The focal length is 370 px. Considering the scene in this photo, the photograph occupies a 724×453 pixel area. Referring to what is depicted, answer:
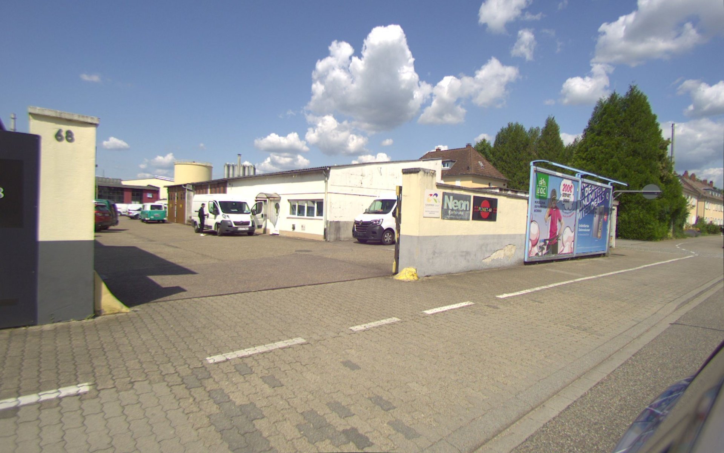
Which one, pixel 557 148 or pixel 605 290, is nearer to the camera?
pixel 605 290

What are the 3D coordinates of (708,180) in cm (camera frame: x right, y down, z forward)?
(7429, -850, 7912)

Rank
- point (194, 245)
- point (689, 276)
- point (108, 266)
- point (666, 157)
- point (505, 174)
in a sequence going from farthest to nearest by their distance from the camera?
point (505, 174) → point (666, 157) → point (194, 245) → point (689, 276) → point (108, 266)

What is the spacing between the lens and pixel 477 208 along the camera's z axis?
31.4ft

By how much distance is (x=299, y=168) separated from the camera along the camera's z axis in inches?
805

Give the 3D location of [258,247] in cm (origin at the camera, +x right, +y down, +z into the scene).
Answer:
(-390, 95, 1472)

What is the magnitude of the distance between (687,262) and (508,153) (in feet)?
144

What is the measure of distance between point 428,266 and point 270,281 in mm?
3504

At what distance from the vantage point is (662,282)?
9.29 m

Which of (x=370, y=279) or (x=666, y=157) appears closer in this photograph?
(x=370, y=279)

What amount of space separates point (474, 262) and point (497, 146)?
2130 inches

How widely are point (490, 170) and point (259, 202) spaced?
108 ft

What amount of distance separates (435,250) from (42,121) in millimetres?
7081

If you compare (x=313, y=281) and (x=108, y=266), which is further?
(x=108, y=266)

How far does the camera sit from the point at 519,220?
11.1 metres

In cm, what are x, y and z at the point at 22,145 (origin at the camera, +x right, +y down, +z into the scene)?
(-356, -79, 398)

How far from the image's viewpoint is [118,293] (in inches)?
232

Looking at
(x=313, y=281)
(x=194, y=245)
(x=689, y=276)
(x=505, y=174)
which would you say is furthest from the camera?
(x=505, y=174)

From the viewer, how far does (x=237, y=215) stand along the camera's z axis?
21298mm

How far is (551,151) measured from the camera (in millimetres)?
51376

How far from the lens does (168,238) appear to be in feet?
64.4

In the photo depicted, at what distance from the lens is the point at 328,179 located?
18.7 m

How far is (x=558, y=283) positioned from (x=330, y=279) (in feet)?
17.2
